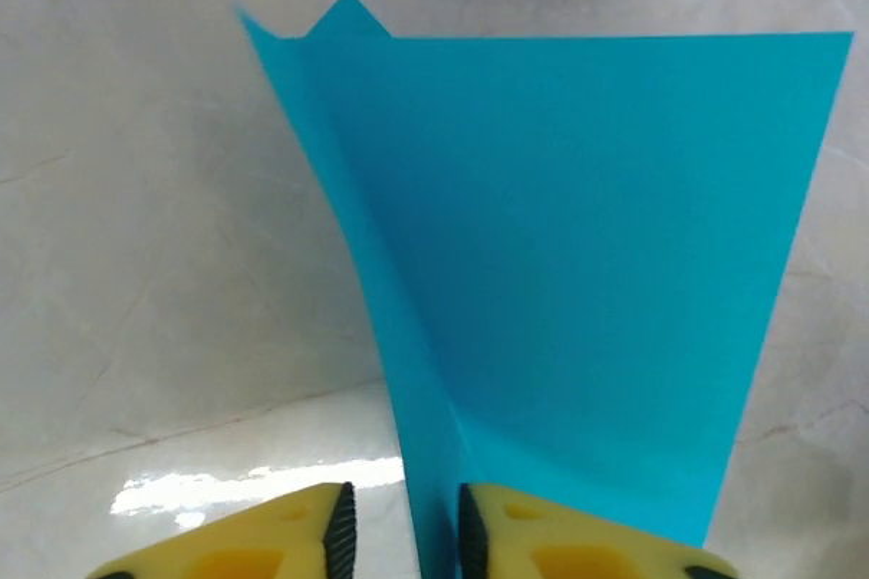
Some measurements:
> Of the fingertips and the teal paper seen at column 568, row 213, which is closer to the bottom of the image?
The fingertips
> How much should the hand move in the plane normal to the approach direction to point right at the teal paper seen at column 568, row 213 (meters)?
Right: 0.034 m / up: 0.037 m
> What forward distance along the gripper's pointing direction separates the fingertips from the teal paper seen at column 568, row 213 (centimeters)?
Approx. 4.4 cm
